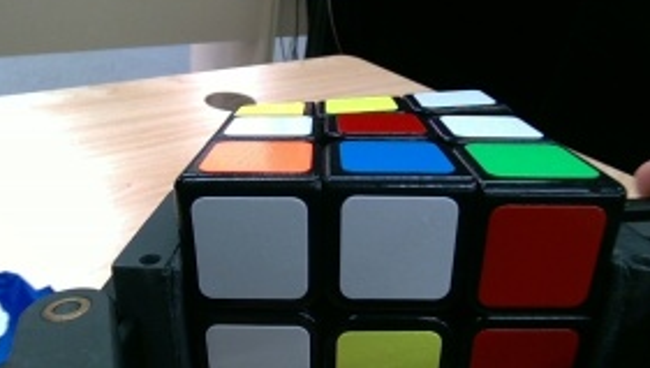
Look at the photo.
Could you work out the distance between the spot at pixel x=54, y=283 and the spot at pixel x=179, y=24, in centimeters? Somewhere around 160.3 centimeters.
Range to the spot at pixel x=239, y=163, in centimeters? Depth: 7.2 centimeters.
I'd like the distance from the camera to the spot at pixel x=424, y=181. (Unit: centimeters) Around 6.7 centimeters.
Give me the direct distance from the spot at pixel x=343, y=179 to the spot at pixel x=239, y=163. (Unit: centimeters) Looks like 1.6 centimeters.
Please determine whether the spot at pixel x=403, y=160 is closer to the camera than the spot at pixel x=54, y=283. Yep.
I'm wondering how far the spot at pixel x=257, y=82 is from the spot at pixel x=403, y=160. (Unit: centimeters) Best guess: 49.8 centimeters.
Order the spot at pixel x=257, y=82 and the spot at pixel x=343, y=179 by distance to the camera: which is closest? the spot at pixel x=343, y=179
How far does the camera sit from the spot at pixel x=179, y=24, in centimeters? Approximately 169.8 centimeters.
